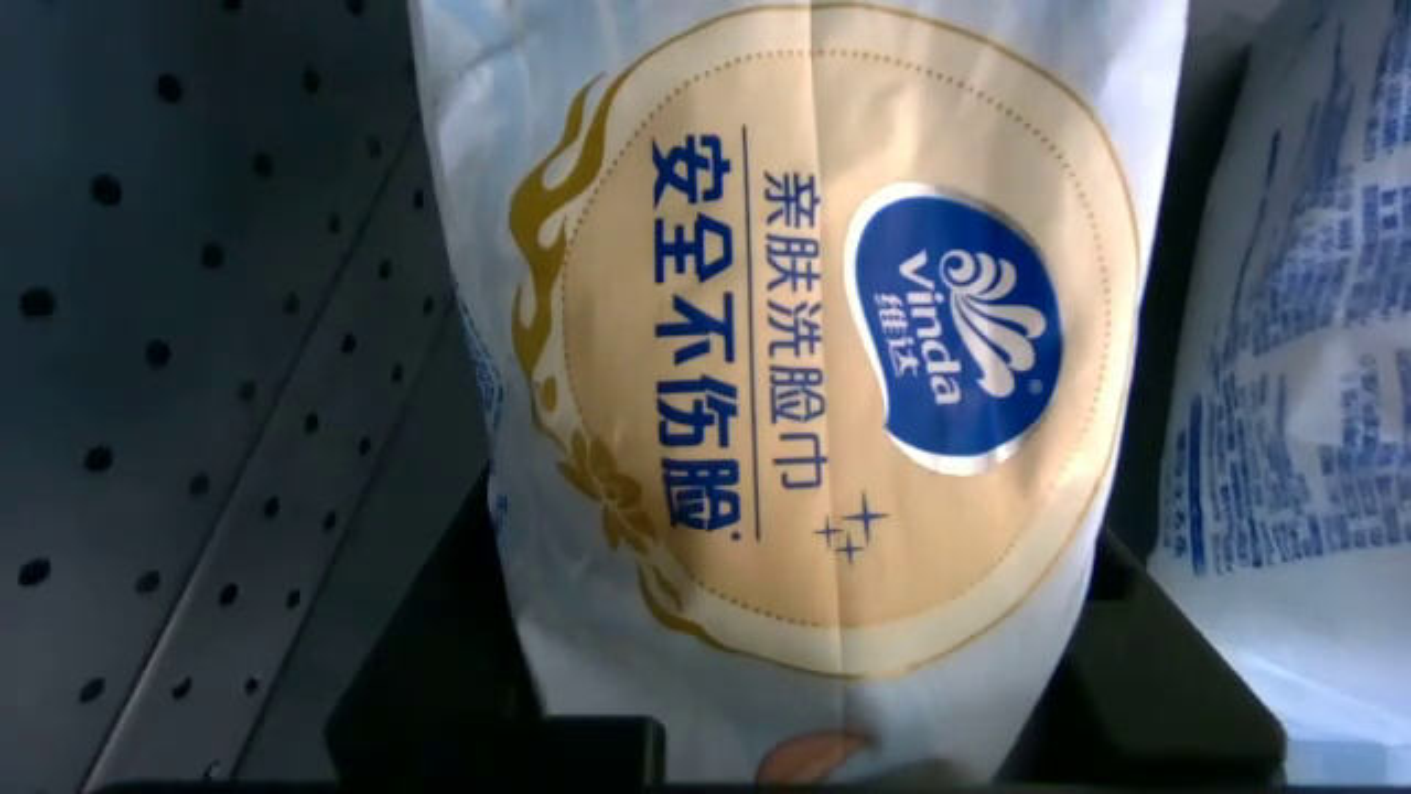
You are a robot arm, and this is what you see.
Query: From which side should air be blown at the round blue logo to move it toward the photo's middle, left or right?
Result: right
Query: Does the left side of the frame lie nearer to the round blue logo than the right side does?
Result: no
